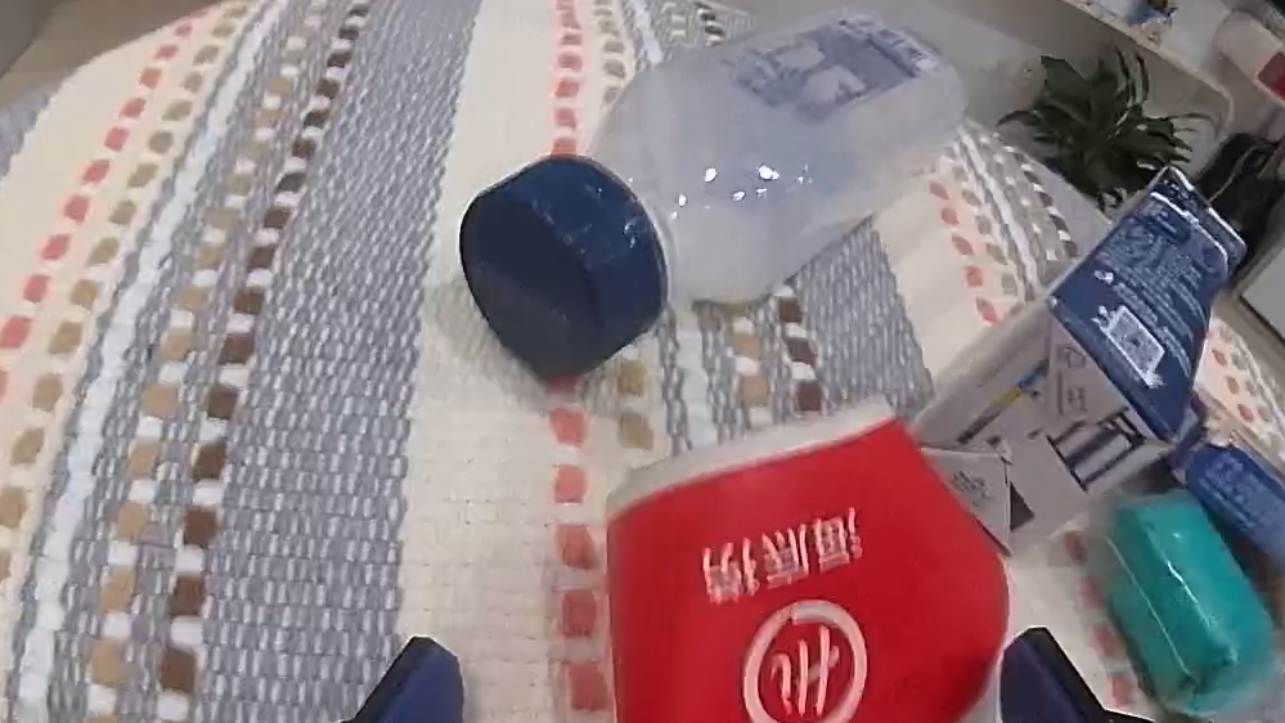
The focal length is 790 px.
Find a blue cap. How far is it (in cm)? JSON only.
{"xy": [561, 263], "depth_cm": 13.0}
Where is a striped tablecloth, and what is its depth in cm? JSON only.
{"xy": [91, 356], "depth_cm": 11.5}
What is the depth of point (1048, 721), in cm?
9.3
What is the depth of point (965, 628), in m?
0.114
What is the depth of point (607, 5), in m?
0.256
